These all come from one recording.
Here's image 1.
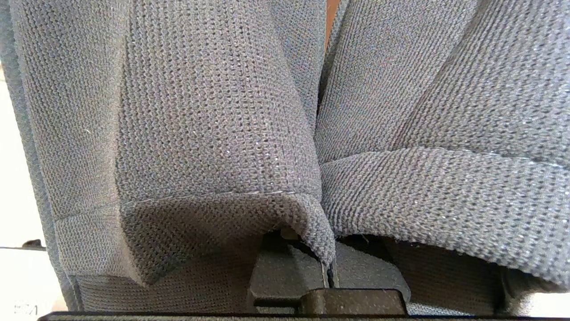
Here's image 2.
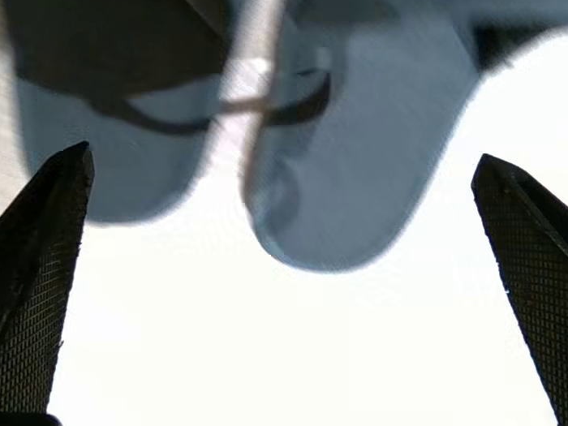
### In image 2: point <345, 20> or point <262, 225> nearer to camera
point <345, 20>

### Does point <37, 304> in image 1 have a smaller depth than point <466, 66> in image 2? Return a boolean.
false

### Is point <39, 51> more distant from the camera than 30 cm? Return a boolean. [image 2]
false

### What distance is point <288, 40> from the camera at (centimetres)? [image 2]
about 19.3 cm

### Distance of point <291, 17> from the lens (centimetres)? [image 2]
about 18.8 cm

